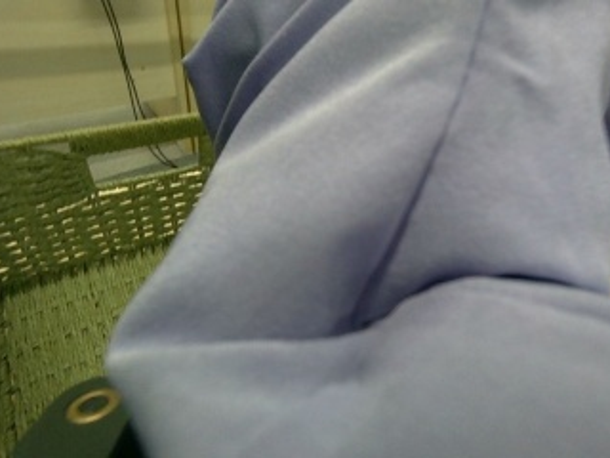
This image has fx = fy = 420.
Comparing how far point (450, 105) and point (195, 128) are from the camera, the farther is point (195, 128).
The Euclidean distance from point (195, 128) to point (359, 313) measures 274 mm.
The distance separating point (29, 384) and point (210, 331) is roughly 269 mm.
Between point (29, 384) and point (210, 331), the lens is nearest to point (210, 331).
The scene depth at point (340, 98) is 76 mm.
